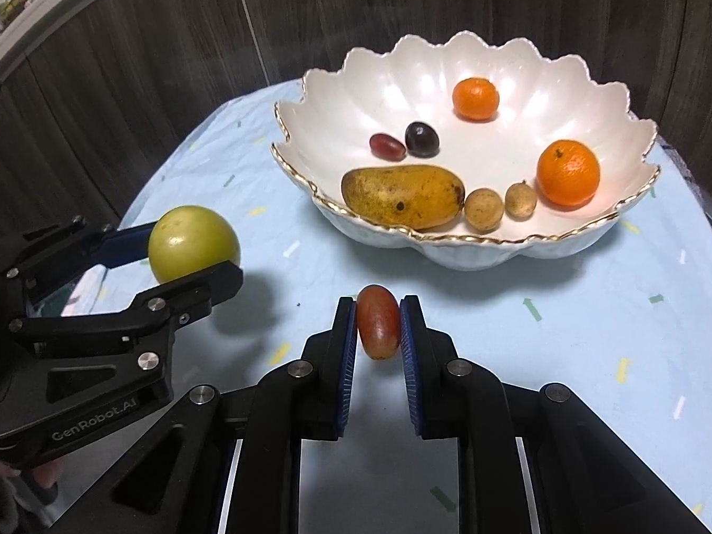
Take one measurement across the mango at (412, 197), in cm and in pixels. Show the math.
Real size ≈ 7.1 cm
Edges: (343, 197), (464, 197)
Size in pixels = 464 − 343 = 121 px
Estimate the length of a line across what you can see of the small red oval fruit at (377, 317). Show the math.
Real size ≈ 2.9 cm
Edges: (377, 284), (379, 360)
Size in pixels = √((379 − 377)² + (360 − 284)²) = 76 px
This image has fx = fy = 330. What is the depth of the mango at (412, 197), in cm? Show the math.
Distance from the camera = focal length × real size ÷ size in pixels = 330 × 7.1 ÷ 121 = 19.4 cm
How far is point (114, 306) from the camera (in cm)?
19.7
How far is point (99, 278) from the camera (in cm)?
21.6
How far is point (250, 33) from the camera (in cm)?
41.1
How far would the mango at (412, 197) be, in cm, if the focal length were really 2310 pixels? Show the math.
Distance from the camera = focal length × real size ÷ size in pixels = 2310 × 7.1 ÷ 121 = 135.5 cm
